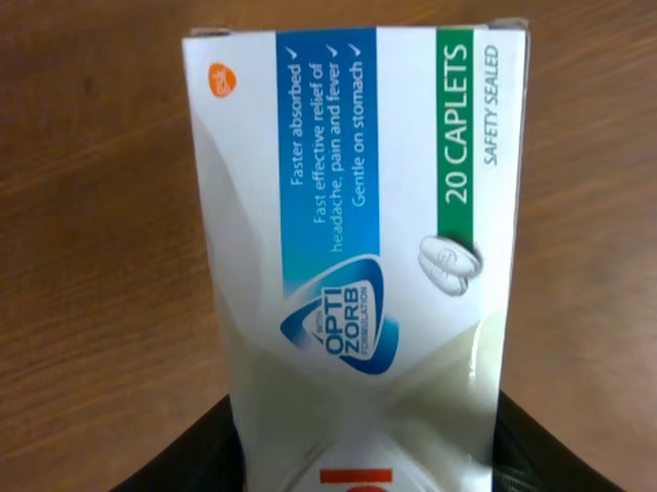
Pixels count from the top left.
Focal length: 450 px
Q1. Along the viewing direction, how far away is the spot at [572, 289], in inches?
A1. That's 7.0 inches.

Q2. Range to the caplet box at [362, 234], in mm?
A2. It's about 69 millimeters away.

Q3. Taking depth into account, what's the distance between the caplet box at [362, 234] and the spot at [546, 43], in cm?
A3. My estimate is 14.8 centimeters.

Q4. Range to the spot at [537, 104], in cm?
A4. Estimated at 16.9 centimeters.

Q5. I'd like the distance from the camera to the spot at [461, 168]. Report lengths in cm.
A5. I'd say 6.6 centimeters.

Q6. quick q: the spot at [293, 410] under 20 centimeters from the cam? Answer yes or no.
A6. yes

